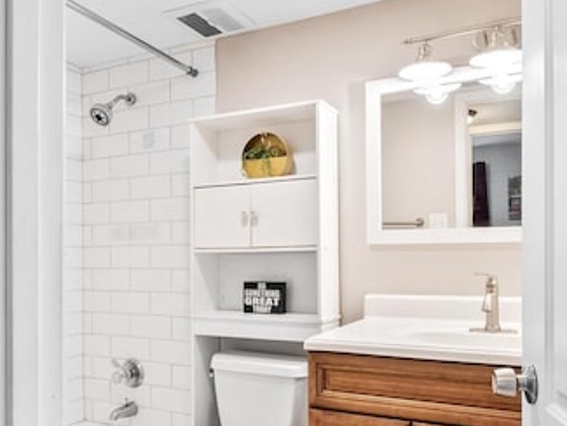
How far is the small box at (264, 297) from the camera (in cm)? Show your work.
Endpoints: (242, 297), (287, 297)
True size ~ 20.0 cm
Apparent size = 287 - 242 = 45 px
Focal length ~ 510 px
Distance from the camera = focal length * true size / apparent size = 510 * 20.0 / 45 = 226.7 cm
